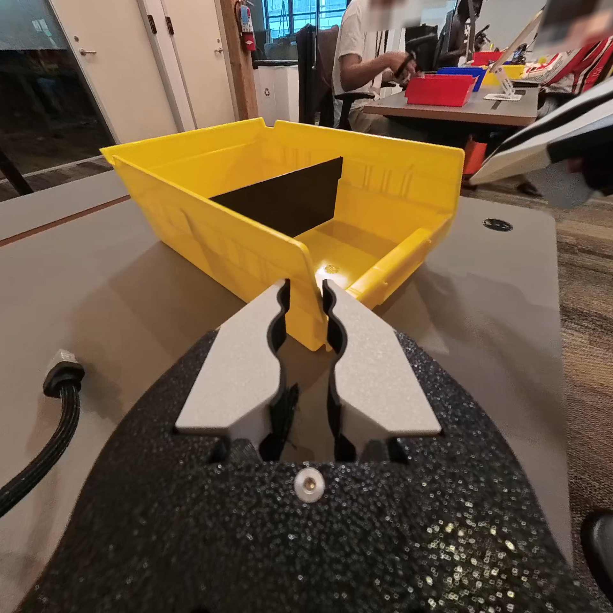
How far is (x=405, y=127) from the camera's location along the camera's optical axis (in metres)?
1.400

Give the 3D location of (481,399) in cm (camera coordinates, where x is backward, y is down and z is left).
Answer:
(-17.2, 6.2, -11.7)

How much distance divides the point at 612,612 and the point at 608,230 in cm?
211.4

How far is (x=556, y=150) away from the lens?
168mm

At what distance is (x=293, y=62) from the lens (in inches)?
138.84

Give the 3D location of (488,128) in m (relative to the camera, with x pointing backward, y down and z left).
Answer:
(-1.244, -0.861, -0.878)

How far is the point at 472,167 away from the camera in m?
2.386

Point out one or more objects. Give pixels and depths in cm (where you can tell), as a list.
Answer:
- black braided HDMI cable [63, 398]
- black divider [285, 195]: 27.4 cm
- red bin [437, 89]: 123.6 cm
- yellow bin [232, 238]: 17.1 cm
- round grommet [497, 224]: 33.8 cm
- grey table [99, 315]: 23.5 cm

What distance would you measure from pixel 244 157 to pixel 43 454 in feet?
1.231

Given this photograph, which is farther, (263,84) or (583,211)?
(263,84)

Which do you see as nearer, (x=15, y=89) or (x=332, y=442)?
(x=332, y=442)

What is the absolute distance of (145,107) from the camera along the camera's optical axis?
3.334 metres

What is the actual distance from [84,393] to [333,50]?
2.189 metres

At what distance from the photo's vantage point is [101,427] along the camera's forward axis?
0.164 meters

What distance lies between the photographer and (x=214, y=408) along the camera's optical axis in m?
0.068

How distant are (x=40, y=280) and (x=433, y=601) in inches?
15.36

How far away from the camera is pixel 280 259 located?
5.66 inches

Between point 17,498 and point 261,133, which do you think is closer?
point 17,498
